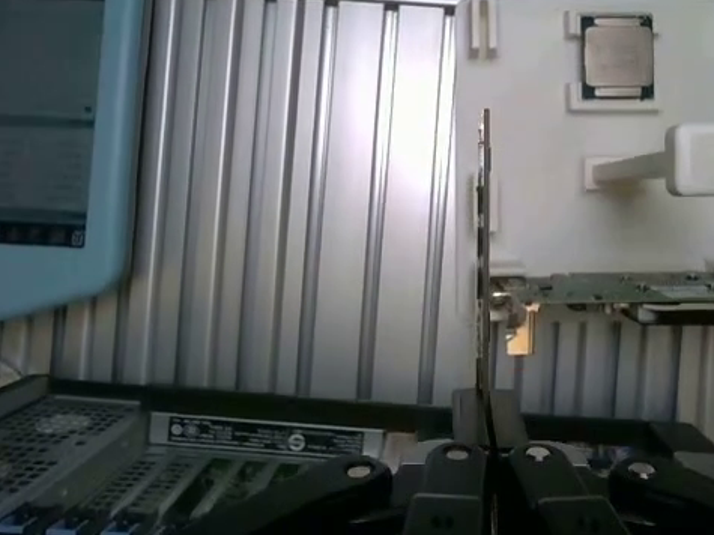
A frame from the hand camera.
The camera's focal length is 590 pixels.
Query: Given the white holder located at (547, 163), is the expansion card down or up from it in the picture?
Result: Down
Query: Across the image, toward the expansion card, which way does the teach pendant need to go? Left or right?
Result: Right
Query: For reaching the square silver processor chip, does the expansion card go up or down in the picture?
Result: Up
